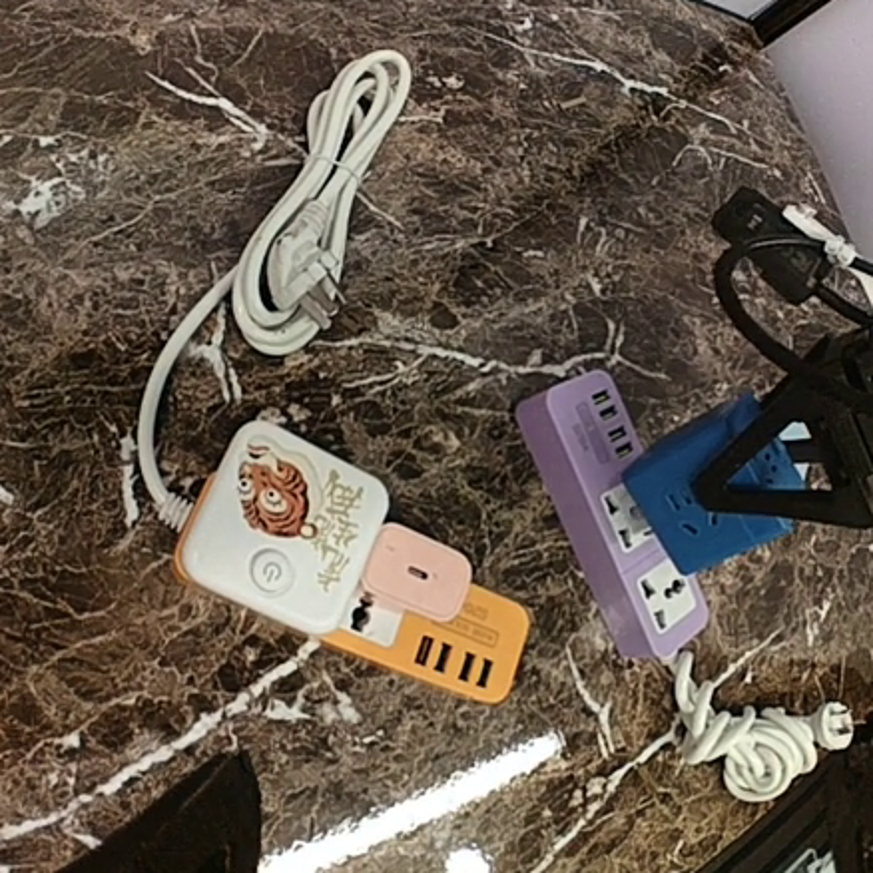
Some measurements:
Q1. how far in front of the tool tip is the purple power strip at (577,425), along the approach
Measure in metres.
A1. ~0.264 m.

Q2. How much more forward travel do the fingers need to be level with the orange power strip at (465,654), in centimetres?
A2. ~16.4 cm.

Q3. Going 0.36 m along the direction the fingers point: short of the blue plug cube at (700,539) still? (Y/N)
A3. N.

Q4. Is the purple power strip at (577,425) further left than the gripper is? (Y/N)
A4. N.

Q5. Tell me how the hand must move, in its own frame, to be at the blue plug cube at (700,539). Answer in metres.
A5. Right by 0.072 m, down by 0.079 m, forward by 0.198 m.

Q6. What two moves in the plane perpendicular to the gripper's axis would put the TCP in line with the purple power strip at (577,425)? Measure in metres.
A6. Right by 0.017 m, down by 0.051 m.

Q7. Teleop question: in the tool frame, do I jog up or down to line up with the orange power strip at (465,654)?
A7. Down.

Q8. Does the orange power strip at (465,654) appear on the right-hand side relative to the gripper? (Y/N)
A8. N.

